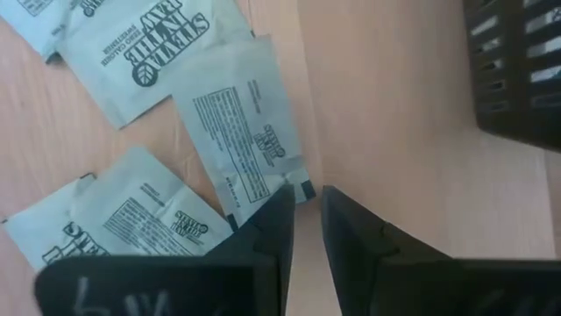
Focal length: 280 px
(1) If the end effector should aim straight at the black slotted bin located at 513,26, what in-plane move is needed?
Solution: right: 6.0 centimeters and up: 6.4 centimeters
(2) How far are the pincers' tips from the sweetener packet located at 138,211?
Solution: 6.3 centimeters
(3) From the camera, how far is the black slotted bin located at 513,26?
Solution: 8.5 centimeters
